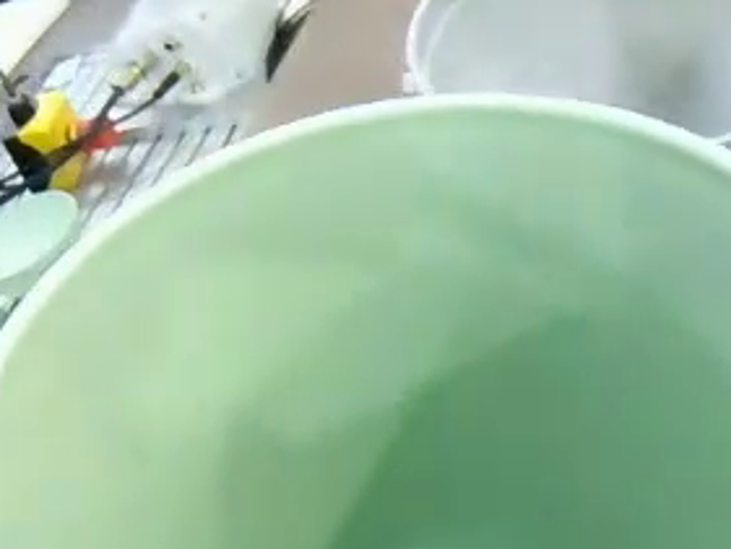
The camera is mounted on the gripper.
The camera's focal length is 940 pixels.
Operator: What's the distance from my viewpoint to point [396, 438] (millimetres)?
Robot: 144 millimeters
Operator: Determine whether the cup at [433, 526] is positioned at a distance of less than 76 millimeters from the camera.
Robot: no
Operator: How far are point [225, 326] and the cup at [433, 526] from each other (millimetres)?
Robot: 53 millimeters
